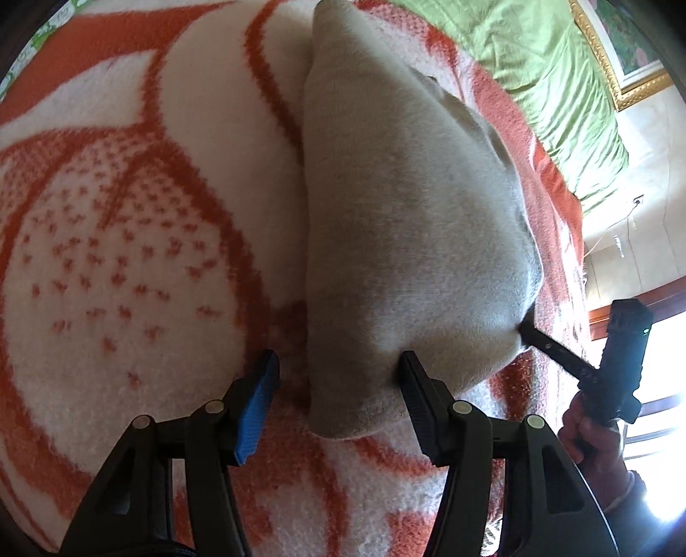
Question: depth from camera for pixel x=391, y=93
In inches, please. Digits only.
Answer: 4.3

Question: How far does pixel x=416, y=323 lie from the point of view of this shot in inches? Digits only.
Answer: 4.3

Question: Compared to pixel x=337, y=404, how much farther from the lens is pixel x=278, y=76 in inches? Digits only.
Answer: 2.2

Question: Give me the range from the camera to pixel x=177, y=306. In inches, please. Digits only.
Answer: 4.1

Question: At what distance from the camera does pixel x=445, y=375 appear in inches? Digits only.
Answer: 4.8

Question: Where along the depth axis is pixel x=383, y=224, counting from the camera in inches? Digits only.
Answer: 3.9

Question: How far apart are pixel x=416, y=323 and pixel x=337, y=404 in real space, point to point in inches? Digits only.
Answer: 1.8

